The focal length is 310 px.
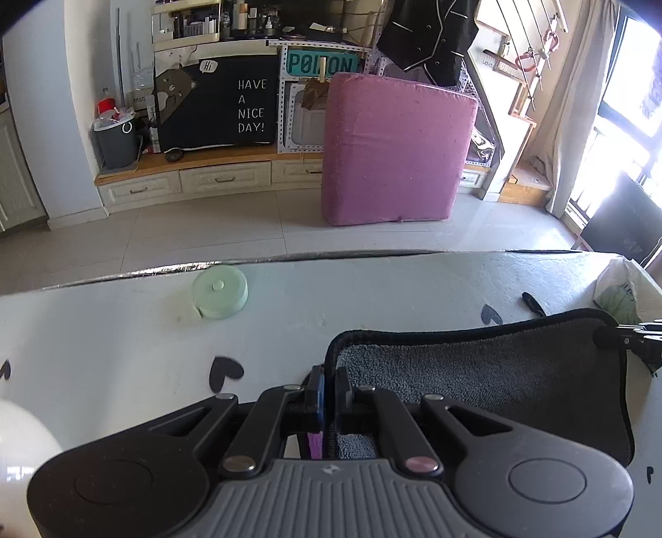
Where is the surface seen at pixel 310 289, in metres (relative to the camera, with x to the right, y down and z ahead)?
(-0.018, -0.011, 0.280)

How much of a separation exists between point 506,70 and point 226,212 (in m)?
1.741

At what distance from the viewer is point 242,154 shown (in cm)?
139.1

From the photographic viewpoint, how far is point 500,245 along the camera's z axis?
64.06 inches

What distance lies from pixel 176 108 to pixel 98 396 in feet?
4.911

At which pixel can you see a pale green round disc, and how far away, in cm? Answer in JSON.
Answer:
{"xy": [220, 291], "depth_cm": 25.2}

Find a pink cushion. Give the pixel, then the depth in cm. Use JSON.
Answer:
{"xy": [393, 149], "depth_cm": 125.1}

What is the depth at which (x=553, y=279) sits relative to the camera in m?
0.342

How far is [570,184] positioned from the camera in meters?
1.812

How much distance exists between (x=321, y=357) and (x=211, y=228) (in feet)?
4.382

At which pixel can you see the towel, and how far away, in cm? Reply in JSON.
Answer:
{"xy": [488, 380], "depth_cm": 19.7}

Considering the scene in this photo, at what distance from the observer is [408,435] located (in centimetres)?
7.1

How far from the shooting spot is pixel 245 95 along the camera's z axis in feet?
3.875

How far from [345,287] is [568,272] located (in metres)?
0.353

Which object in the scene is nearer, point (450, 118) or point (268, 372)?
point (268, 372)

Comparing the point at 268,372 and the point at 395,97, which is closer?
the point at 268,372

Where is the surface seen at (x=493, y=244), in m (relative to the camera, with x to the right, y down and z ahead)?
(0.965, -0.334, 1.618)

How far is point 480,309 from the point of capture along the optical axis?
0.956 ft

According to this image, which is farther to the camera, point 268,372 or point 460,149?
point 460,149

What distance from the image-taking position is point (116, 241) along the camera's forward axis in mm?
1270
